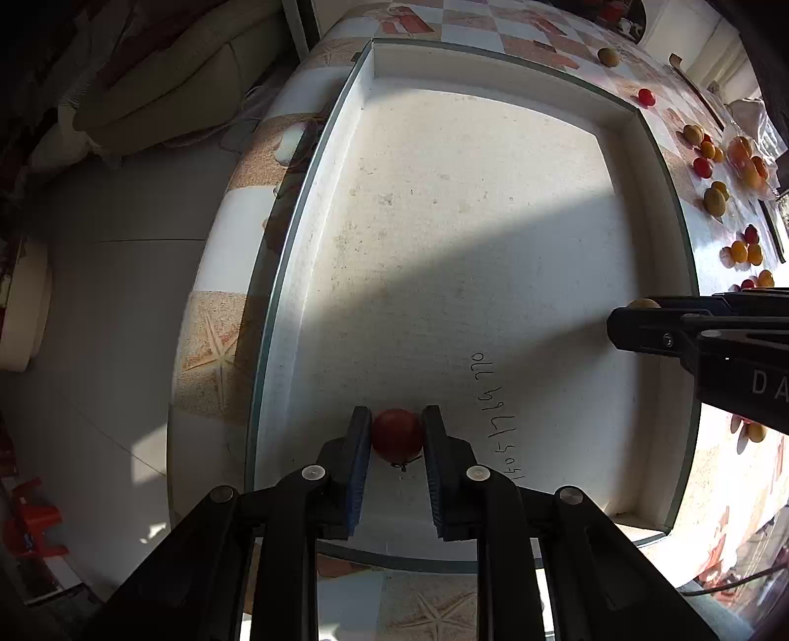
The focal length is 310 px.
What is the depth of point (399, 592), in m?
0.118
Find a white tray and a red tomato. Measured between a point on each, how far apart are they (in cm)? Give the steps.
White tray: at (483, 203), depth ≈ 14.6 cm
Red tomato: at (395, 435), depth ≈ 11.3 cm
Difference in the image plane ≈ 11.7 cm
Depth difference = 14.6 − 11.3 = 3.3 cm
Straight-line distance = √(difference in the image plane² + depth difference²) = √(11.7² + 3.3²) = 12.2 cm
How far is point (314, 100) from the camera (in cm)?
16.3
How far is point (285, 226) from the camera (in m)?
0.147
